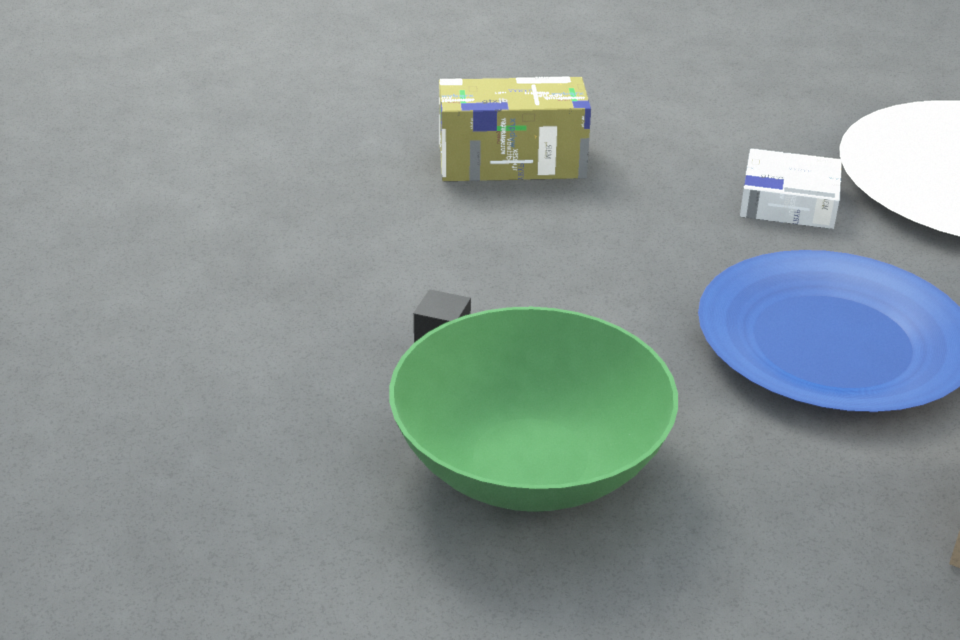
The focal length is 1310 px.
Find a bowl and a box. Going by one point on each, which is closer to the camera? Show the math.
Bowl: at (533, 406), depth ≈ 90.9 cm
Box: at (514, 128), depth ≈ 114.6 cm
Compare the depths: 90.9 < 114.6
Closer to the camera: bowl
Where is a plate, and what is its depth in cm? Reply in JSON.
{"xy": [834, 330], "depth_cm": 98.8}
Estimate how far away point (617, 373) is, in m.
0.894
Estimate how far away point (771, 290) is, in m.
1.023
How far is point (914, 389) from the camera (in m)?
0.917
